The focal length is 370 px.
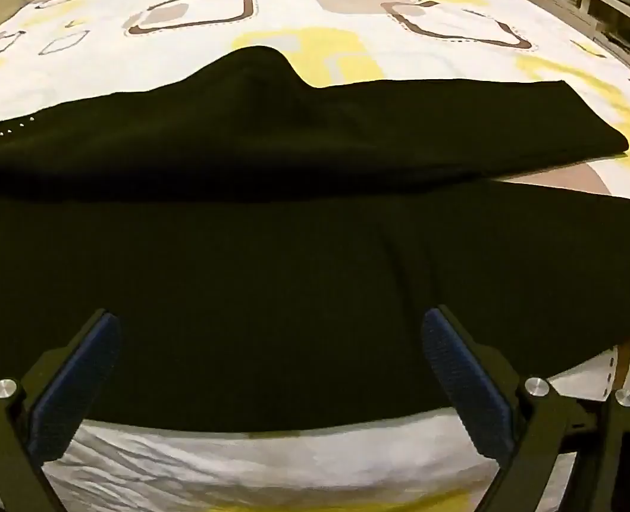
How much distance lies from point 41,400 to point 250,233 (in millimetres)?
171

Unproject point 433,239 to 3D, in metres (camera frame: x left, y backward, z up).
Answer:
(-0.075, -0.222, 0.009)

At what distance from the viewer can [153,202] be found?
9.24 inches

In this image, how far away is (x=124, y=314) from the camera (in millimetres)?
186

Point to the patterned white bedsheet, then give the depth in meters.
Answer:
[331,464], 0.155 meters

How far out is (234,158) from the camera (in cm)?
23.1

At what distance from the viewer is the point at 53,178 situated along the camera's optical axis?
0.757 feet

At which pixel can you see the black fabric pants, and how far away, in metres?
(272, 274), 0.206 metres

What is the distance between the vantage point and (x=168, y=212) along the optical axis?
0.756ft

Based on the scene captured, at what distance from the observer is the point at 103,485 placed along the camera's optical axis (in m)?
0.15

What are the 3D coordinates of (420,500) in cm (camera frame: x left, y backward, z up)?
(-5.7, -15.3, -12.7)

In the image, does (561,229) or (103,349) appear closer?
(103,349)

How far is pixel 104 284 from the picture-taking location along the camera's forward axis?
195 millimetres

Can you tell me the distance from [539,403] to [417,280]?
140 mm

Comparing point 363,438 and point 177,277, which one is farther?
point 177,277

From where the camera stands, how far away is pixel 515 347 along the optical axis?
0.18m

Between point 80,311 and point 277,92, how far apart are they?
0.733ft

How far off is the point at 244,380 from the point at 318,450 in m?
0.05

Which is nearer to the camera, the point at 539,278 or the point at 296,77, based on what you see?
the point at 539,278
